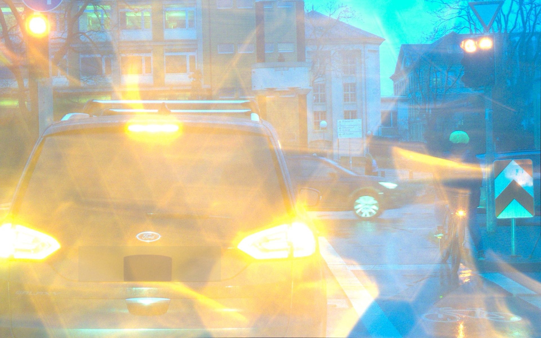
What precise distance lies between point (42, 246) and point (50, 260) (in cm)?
17

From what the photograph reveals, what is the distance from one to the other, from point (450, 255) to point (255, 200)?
8.19 m

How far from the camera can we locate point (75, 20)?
498 inches

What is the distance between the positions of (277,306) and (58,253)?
1114 millimetres

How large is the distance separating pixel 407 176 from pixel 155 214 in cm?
818

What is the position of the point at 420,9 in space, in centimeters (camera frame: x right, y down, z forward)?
(245, -251, 1558)

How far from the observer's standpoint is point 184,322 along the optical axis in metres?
4.70

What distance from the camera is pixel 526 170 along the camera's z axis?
1235cm

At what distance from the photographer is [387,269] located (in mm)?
12550

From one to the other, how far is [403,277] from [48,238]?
8441 millimetres

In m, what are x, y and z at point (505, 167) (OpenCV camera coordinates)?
(3.04, 0.02, 12.37)

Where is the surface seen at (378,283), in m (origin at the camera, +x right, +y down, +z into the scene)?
(1.45, 1.54, 12.70)

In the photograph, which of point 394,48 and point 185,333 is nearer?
point 185,333

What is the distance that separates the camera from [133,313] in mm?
4671

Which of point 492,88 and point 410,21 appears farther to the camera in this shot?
point 410,21

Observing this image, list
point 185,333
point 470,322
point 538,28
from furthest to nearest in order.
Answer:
1. point 538,28
2. point 470,322
3. point 185,333

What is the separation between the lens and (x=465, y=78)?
12451mm

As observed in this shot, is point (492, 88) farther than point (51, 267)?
Yes

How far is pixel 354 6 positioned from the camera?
620 inches

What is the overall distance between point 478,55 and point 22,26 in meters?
5.94

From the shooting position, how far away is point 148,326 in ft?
15.4

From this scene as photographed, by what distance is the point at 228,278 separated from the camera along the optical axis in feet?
15.5

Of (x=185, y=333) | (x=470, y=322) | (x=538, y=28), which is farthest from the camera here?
(x=538, y=28)
